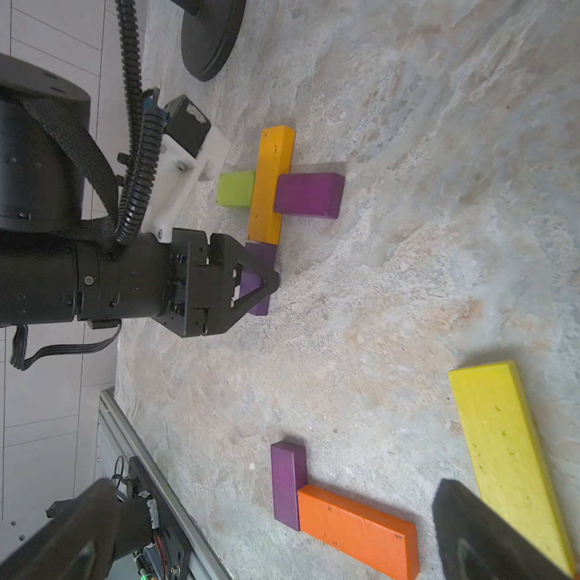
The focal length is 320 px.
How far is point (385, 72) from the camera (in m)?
0.223
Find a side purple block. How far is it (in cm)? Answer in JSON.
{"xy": [287, 454], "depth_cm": 27.2}
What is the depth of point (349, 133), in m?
0.246
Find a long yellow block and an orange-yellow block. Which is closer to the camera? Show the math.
Long yellow block: pixel (513, 480), depth ≈ 15.7 cm
Orange-yellow block: pixel (378, 538), depth ≈ 21.1 cm
Compare the depths: 15.7 < 21.1
Answer: long yellow block
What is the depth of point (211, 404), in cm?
38.9
